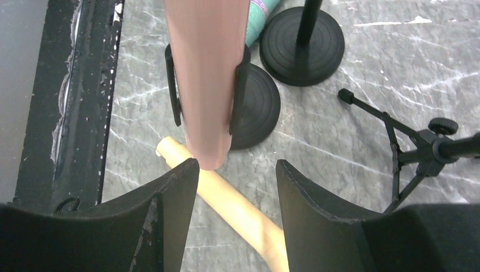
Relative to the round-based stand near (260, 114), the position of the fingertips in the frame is lower.
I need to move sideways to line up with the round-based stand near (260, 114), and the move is 2.5 cm right.
